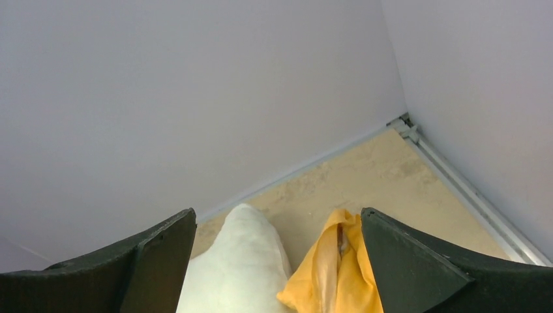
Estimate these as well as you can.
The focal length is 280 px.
Find the depth of the pillowcase @ (x=339, y=267). (Unit: m) No need to be exact. Just the number.
0.45
Find the depth of the metal rail @ (x=456, y=176). (Unit: m) No need to be exact. Just the number.
0.59
Find the depth of point (x=134, y=70). (Unit: m) No need to be exact. Just the number.
0.58
Find the depth of point (x=507, y=42). (Unit: m) No need to be exact. Just the number.
0.31
Find the depth of point (x=520, y=92). (Unit: m) No need to be exact. Just the number.
0.32
Find the depth of point (x=524, y=248). (Unit: m) No need to be exact. Just the number.
0.45
What distance is point (x=334, y=286) from the camera at (m)? No need to be exact. Just the number.
0.42
